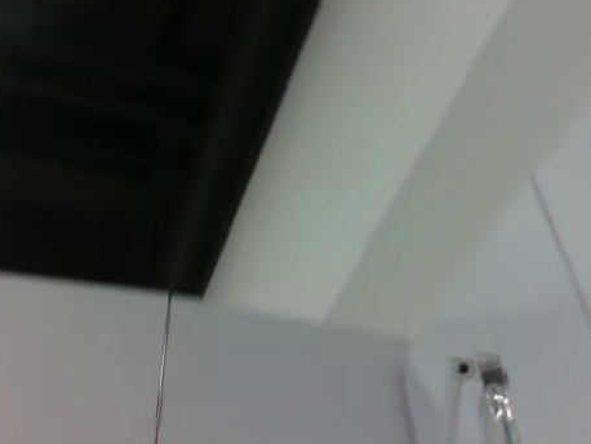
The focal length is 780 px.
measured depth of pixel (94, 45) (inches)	126.4
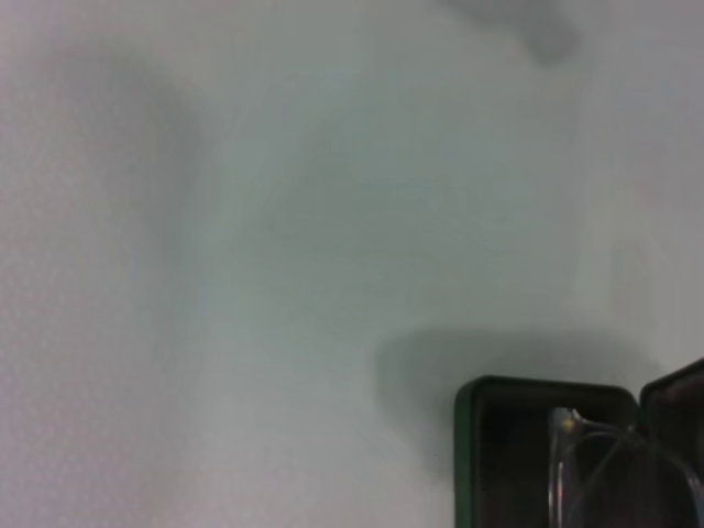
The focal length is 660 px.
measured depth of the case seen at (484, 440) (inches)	9.5
